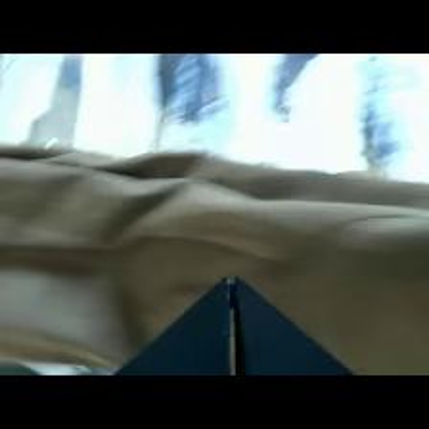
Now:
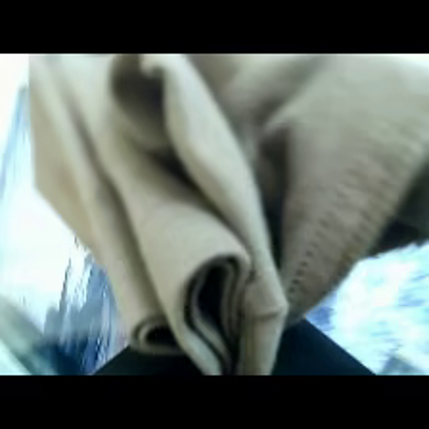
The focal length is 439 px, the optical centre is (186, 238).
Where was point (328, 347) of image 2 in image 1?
on the gripper
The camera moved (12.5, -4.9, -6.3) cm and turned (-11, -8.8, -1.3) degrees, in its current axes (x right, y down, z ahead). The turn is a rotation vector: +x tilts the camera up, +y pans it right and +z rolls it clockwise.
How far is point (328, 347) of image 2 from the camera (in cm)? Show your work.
In image 1: it moves with the camera, so can't triangulate
Depth ≈ 11.1 cm
